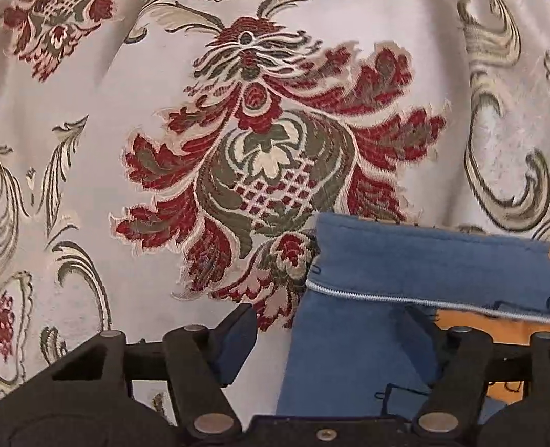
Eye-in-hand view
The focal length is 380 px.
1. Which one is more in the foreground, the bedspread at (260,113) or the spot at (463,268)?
the spot at (463,268)
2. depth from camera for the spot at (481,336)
~8.0 cm
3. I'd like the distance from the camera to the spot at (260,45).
~19.9 cm
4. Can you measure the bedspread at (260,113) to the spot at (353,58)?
~5.5 cm
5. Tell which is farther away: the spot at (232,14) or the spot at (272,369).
the spot at (232,14)
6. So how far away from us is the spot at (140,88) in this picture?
~20.8 cm
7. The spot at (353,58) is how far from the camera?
~17.8 cm
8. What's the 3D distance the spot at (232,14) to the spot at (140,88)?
~7.8 cm
